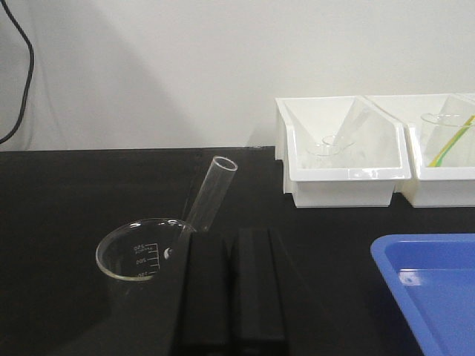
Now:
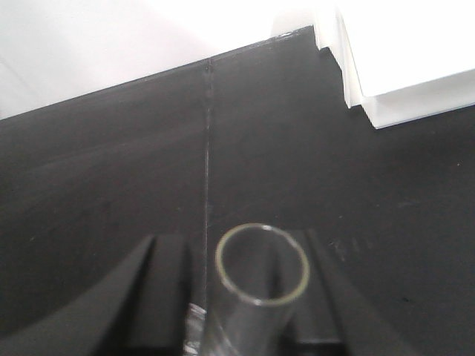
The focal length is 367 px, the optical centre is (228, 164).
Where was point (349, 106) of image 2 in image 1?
[284, 192]
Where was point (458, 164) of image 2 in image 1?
[334, 231]
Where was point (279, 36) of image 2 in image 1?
[252, 147]
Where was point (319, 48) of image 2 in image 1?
[276, 159]
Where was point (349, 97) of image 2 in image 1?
[285, 186]
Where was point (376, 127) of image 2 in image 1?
[297, 207]
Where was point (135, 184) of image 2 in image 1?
[132, 208]
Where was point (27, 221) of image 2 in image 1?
[45, 215]
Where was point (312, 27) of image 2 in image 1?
[274, 146]
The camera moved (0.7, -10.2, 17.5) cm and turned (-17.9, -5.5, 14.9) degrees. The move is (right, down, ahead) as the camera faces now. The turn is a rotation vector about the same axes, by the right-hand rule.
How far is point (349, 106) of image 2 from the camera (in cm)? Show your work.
In image 1: (284, 192)
Lens distortion: small
Without the rotation = (284, 192) rotated by (17.9, 5.5, -14.9) degrees = (313, 55)
Shift in y = 55 − 106 = -51 px
Pixels from centre = 55 − 164 = -109 px
Depth = (focal length × move down − pixels from centre × move ahead) ÷ shift = (367 × (-10.2) − (-109) × 17.5) ÷ (-51) = (-3743.4 − (-1907.5)) ÷ (-51) = -1835.9 ÷ (-51) = 36.0 cm
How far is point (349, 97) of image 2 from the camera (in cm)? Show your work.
In image 1: (285, 186)
Lens distortion: small
Without the rotation = (285, 186) rotated by (17.9, 5.5, -14.9) degrees = (313, 48)
Shift in y = 48 − 97 = -49 px
Pixels from centre = 48 − 164 = -116 px
Depth = (focal length × move down − pixels from centre × move ahead) ÷ shift = (367 × (-10.2) − (-116) × 17.5) ÷ (-49) = (-3743.4 − (-2030)) ÷ (-49) = -1713.4 ÷ (-49) = 35.0 cm
